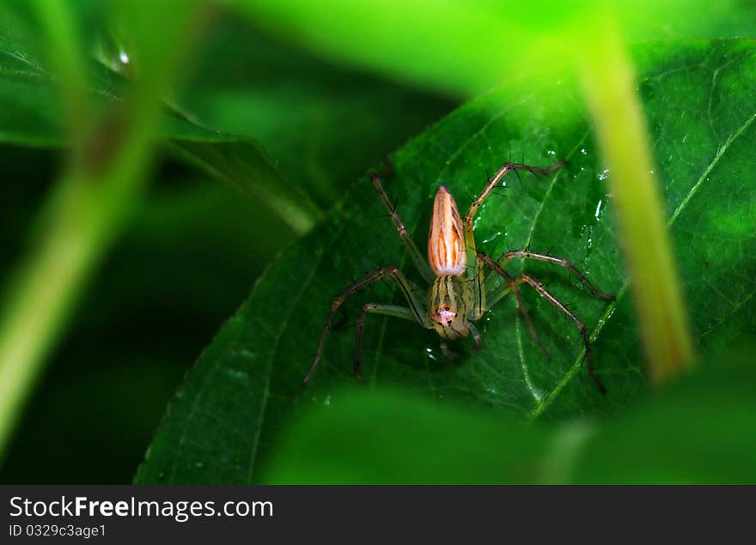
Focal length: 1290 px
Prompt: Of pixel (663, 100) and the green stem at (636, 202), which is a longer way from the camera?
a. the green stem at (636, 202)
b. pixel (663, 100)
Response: b

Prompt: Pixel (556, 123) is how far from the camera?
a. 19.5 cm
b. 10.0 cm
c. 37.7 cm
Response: b

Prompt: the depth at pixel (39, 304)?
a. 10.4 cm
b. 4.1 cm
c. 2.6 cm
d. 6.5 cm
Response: d

